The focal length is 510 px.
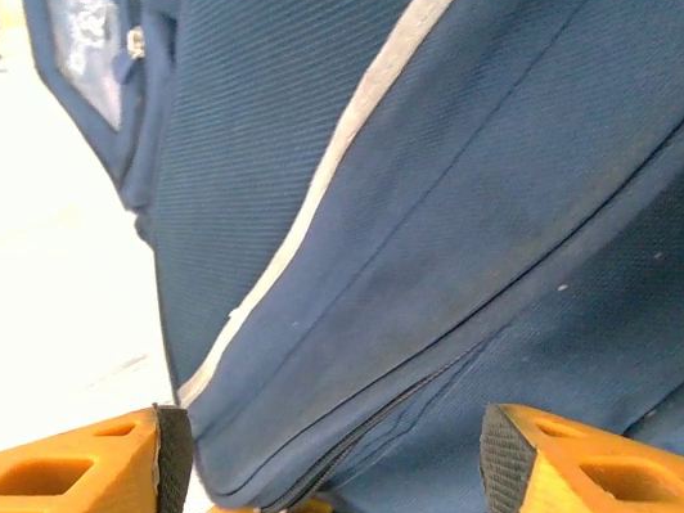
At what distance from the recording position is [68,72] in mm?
319

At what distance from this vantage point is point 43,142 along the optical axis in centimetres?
64.8

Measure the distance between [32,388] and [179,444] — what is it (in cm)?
65.4

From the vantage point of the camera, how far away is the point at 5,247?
63.2 centimetres

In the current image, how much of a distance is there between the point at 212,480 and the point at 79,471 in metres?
0.11

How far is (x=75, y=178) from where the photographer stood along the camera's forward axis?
60.5 cm

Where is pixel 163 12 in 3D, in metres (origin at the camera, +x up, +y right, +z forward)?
(0.103, -0.075, 0.209)

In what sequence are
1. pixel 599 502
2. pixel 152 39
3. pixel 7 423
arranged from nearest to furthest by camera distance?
pixel 599 502, pixel 152 39, pixel 7 423

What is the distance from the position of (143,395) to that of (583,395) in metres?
0.68

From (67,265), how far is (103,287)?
0.05 metres

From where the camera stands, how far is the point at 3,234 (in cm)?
63.3

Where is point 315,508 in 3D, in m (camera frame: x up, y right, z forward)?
(-0.080, -0.008, 0.162)

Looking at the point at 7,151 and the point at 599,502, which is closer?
the point at 599,502

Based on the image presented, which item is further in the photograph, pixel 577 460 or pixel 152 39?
pixel 152 39

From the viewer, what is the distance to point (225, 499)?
16.5cm

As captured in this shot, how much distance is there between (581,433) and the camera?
79 mm

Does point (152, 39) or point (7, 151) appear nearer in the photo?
point (152, 39)

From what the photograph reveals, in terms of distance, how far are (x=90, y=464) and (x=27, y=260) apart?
0.68 meters

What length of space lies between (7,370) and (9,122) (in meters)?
0.33

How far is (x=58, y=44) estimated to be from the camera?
311 mm

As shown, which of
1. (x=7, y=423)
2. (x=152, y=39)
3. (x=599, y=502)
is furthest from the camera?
(x=7, y=423)

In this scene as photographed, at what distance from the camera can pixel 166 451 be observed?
0.08 meters

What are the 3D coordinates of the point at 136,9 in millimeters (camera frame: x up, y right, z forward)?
(112, -93, 224)
